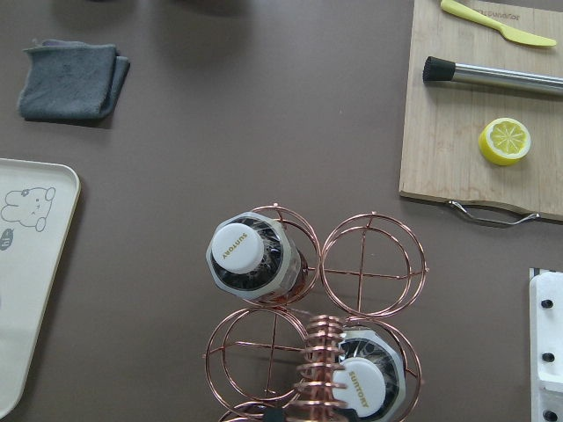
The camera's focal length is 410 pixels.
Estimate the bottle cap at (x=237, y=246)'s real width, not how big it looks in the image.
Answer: 37 mm
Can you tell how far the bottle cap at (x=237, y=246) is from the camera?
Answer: 284 mm
